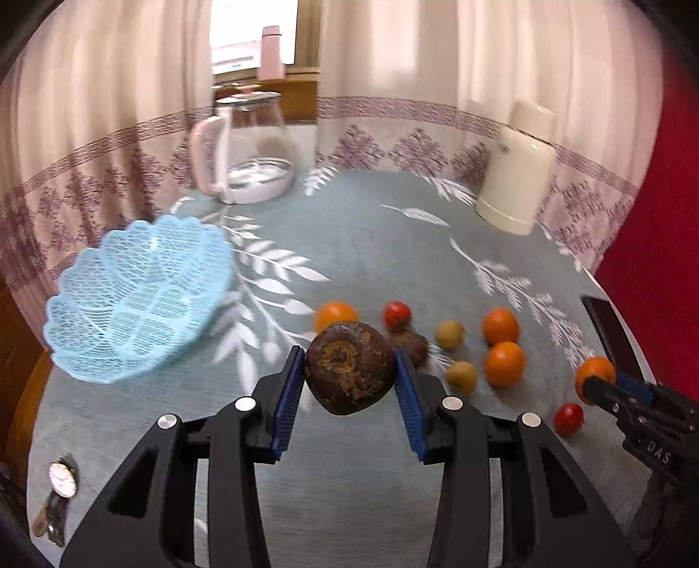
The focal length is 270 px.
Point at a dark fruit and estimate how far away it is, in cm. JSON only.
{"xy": [350, 367], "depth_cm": 10.3}
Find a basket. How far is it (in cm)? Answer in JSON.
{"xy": [136, 297], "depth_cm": 23.2}
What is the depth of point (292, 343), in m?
0.224
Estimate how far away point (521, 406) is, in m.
0.179
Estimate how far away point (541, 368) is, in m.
0.206
